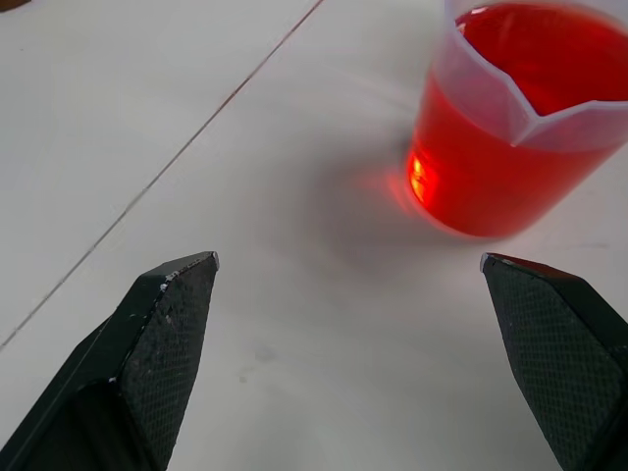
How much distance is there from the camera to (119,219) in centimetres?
23.3

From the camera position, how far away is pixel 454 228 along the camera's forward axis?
0.21 meters

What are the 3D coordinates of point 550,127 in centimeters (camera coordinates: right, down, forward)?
(8.2, -3.8, 13.3)

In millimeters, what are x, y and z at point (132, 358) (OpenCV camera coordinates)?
(-28, 19, 60)

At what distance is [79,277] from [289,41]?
0.22m

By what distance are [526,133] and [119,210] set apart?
219 millimetres

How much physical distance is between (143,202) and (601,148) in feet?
0.77

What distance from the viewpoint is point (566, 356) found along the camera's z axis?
0.224 feet

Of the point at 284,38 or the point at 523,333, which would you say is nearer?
the point at 523,333

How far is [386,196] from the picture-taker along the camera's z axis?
0.23 m

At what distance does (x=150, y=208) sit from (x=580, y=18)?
238mm

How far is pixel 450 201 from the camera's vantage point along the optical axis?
0.19 m

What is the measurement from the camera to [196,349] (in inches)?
3.32

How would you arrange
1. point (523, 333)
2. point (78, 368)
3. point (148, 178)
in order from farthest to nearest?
point (148, 178) → point (523, 333) → point (78, 368)

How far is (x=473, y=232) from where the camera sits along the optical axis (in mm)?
205

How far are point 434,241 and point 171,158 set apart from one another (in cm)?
17.2

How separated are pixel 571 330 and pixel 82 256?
236mm

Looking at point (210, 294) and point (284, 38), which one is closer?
point (210, 294)

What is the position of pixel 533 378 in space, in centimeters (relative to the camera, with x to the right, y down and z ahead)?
(4.5, 2.9, 7.8)

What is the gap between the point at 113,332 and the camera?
0.06 m

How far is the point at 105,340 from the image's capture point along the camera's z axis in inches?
2.44

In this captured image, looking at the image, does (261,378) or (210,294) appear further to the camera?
(261,378)

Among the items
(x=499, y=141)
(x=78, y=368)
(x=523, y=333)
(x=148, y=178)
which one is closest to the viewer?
(x=78, y=368)
